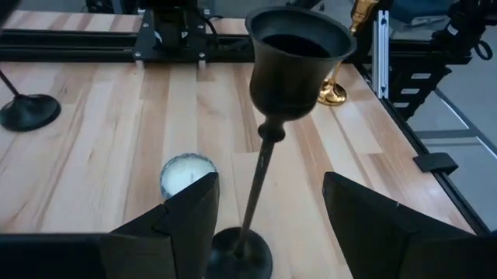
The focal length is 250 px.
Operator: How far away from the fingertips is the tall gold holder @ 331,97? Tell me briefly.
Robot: approx 36 centimeters
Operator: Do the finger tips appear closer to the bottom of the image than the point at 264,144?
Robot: Yes.
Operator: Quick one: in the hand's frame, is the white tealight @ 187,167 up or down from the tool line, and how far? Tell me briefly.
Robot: Go 6 centimeters down.
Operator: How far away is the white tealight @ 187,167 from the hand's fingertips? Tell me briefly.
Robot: It measures 18 centimeters.
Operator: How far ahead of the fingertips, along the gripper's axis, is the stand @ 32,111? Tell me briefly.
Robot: Close to 23 centimeters.
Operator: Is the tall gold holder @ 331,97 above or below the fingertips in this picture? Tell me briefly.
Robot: In the picture, the tall gold holder @ 331,97 is above the fingertips.
